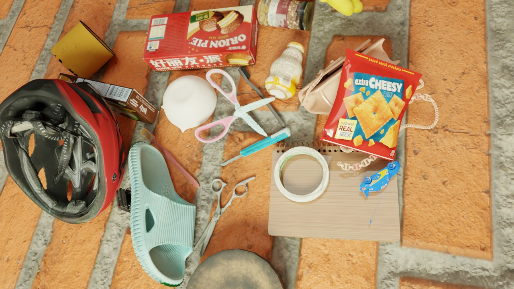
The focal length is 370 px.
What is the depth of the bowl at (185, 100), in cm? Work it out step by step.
Edges: (183, 76), (183, 132)
Real size across the line of sight ≈ 11.5 cm
Apparent size = 132 - 76 = 56 px
Depth = focal length * real size / apparent size = 370 * 11.5 / 56 = 76.0 cm
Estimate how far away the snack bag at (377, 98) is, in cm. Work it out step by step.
Edges: (383, 61), (354, 149)
Real size across the line of sight ≈ 14.6 cm
Apparent size = sqrt((383 - 354)^2 + (149 - 61)^2) = 93 px
Depth = focal length * real size / apparent size = 370 * 14.6 / 93 = 58.1 cm
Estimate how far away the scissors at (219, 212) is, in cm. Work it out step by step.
Edges: (254, 176), (199, 255)
Real size across the line of sight ≈ 17.4 cm
Apparent size = sqrt((254 - 199)^2 + (255 - 176)^2) = 96 px
Depth = focal length * real size / apparent size = 370 * 17.4 / 96 = 67.1 cm
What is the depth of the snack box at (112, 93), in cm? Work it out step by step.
Edges: (58, 78), (158, 111)
Real size across the line of sight ≈ 21.9 cm
Apparent size = sqrt((158 - 58)^2 + (111 - 78)^2) = 105 px
Depth = focal length * real size / apparent size = 370 * 21.9 / 105 = 77.2 cm
